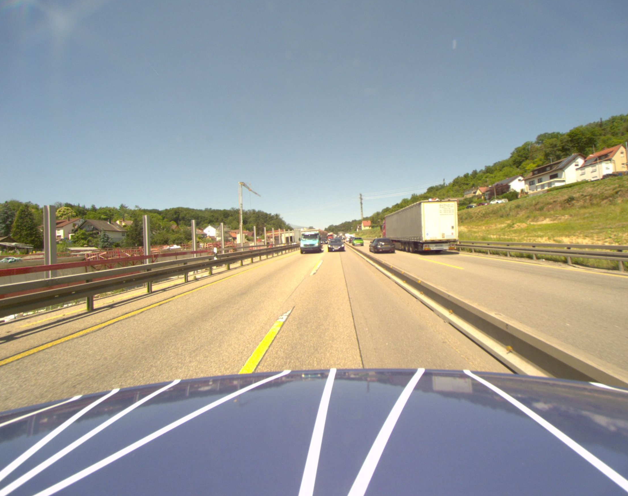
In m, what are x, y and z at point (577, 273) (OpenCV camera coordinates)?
(9.83, 0.96, 8.96)

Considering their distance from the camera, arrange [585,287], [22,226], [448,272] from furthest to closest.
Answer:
[22,226], [448,272], [585,287]

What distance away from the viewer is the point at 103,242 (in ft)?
278

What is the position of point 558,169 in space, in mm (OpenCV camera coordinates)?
(68246, -21717, 66293)

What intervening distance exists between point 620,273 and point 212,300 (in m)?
13.8

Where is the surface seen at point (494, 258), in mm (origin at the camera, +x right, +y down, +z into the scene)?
(10602, 621, 14450)

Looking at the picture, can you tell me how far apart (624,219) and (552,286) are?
28.7 meters

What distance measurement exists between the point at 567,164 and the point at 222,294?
308 feet

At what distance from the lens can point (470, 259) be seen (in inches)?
607

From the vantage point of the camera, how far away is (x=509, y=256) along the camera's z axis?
568 inches

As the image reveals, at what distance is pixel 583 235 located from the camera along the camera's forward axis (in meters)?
19.9

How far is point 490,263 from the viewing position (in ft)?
42.2

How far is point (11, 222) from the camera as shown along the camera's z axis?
271 feet

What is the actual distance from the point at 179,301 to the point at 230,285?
2361 mm

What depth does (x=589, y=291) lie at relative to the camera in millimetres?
6457

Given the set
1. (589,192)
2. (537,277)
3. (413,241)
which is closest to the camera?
(537,277)

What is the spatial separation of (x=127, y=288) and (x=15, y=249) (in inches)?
3839

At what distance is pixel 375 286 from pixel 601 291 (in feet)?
19.6

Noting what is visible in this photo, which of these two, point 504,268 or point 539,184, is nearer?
point 504,268

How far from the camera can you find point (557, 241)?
61.7ft

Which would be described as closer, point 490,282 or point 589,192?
point 490,282

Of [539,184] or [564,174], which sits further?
[539,184]

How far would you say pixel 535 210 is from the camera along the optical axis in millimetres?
48089
